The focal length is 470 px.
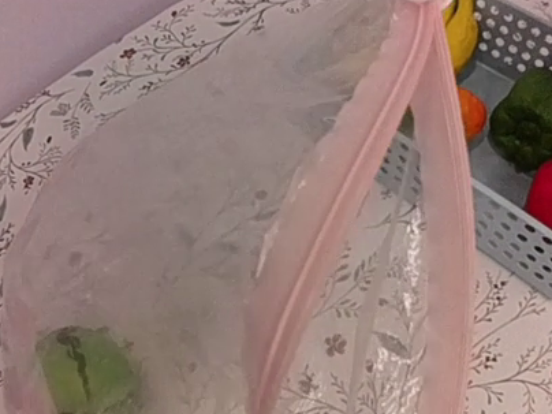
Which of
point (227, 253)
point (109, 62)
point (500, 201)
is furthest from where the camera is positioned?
point (109, 62)

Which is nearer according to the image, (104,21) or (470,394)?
(470,394)

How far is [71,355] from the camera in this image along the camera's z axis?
12.72 inches

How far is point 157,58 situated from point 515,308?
0.433 metres

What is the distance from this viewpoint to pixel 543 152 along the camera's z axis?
1.139 ft

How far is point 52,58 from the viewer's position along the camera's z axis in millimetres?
488

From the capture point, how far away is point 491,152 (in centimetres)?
39.0

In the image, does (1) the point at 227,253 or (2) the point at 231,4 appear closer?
(1) the point at 227,253

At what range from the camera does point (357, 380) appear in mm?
308

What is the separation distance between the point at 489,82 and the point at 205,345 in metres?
0.364

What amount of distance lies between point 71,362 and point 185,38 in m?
0.365

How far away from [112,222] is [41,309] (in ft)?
0.319

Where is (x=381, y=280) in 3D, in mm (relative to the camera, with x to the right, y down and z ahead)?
(79, 55, 340)

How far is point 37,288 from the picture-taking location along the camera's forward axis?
359 millimetres

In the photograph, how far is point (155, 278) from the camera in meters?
0.351

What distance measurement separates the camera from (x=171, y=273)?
1.153 feet

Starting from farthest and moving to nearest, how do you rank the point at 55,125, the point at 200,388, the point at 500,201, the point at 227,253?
the point at 55,125
the point at 227,253
the point at 200,388
the point at 500,201

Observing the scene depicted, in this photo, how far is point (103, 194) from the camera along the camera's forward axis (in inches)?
15.63

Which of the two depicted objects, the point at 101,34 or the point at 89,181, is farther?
the point at 101,34

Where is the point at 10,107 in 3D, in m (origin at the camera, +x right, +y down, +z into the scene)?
(-0.316, -0.121, 0.486)

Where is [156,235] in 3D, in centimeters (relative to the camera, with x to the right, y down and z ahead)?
(-9.7, 2.3, 36.9)

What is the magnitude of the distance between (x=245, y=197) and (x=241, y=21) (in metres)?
0.243

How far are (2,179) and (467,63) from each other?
0.491 m
